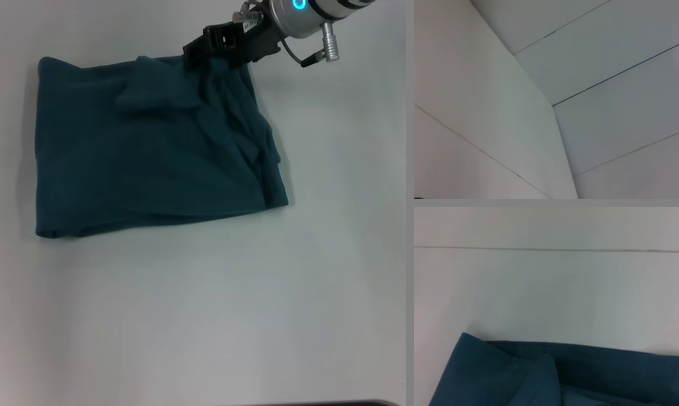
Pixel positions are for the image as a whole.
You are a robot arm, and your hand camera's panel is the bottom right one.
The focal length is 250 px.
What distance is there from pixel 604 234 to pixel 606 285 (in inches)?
3.27

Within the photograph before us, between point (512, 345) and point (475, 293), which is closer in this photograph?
point (512, 345)

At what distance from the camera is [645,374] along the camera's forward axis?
23.8cm

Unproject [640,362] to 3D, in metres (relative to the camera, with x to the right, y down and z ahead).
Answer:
(0.089, 0.053, 0.245)

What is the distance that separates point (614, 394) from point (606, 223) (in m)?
0.233

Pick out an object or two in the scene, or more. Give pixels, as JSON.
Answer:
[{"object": "blue shirt", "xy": [550, 376]}]

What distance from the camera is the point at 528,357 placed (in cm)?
30.3

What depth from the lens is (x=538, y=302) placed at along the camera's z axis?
0.336m

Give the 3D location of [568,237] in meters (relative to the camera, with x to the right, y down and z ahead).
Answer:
(0.028, -0.103, 0.371)

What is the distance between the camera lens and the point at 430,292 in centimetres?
43.1

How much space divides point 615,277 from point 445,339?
253 millimetres

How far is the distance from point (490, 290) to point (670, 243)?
25.1 centimetres

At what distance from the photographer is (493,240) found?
0.433 m

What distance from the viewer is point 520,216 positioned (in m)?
0.436

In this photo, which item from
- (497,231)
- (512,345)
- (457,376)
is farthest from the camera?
(497,231)

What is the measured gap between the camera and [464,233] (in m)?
0.474

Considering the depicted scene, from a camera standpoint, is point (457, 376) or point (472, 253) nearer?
point (457, 376)

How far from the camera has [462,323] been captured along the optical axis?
0.370 meters
